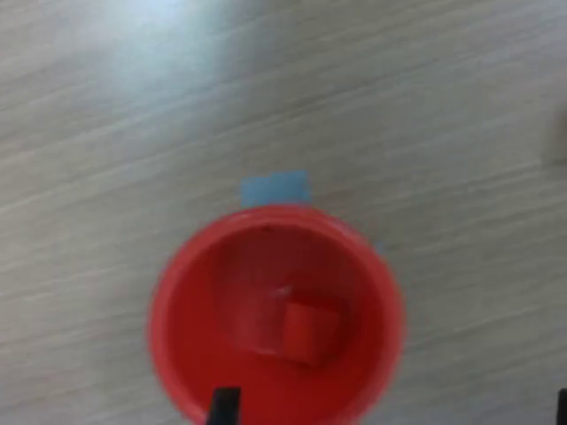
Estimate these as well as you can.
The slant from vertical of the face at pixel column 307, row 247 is 85°.
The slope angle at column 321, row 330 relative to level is 32°.
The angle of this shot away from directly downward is 10°.
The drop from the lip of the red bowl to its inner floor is 6.7 centimeters.
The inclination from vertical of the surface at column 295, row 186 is 90°.
